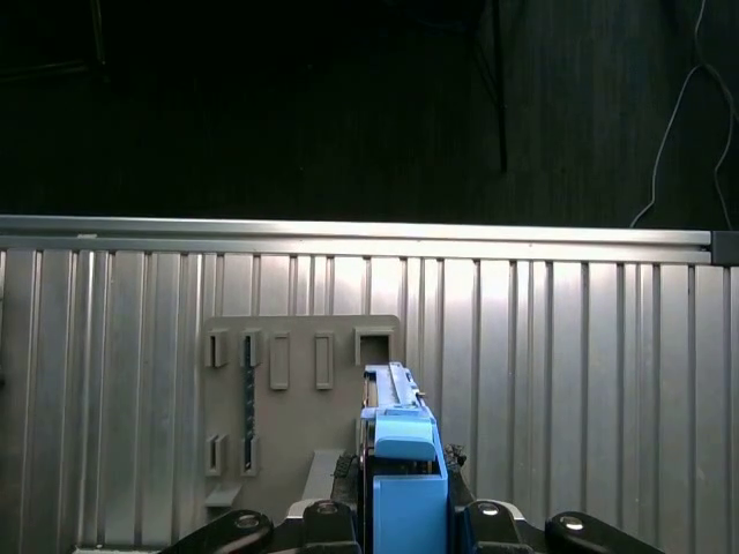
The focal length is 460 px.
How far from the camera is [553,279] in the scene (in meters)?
0.497

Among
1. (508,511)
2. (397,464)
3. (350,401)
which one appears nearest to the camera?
(508,511)

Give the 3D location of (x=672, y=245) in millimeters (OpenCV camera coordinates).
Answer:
(332, -40, 496)

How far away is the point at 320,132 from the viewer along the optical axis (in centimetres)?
131.4

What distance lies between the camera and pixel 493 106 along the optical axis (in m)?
1.322

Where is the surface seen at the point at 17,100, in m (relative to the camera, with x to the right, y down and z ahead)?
(-1.024, -0.527, 1.315)

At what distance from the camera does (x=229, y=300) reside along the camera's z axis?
49.3 cm

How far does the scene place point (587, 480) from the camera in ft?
1.602

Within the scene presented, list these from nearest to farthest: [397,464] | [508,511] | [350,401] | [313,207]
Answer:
[508,511], [397,464], [350,401], [313,207]

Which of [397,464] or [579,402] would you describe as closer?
[397,464]

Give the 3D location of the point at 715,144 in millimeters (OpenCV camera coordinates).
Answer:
(1012, -402, 1322)

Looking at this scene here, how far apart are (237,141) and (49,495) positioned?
104.5cm

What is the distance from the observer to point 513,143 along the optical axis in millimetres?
1320

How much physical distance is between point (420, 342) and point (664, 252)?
28.5 cm

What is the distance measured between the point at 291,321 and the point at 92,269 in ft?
0.744

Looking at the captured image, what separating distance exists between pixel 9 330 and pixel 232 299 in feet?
0.803

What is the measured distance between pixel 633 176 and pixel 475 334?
43.88 inches

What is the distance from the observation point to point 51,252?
49.3 cm

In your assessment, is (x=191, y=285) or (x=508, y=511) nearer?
(x=508, y=511)

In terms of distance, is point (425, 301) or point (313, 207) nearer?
point (425, 301)

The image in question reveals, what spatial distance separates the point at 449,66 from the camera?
1326 millimetres

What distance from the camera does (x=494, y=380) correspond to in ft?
1.615

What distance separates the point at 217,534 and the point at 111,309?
468mm
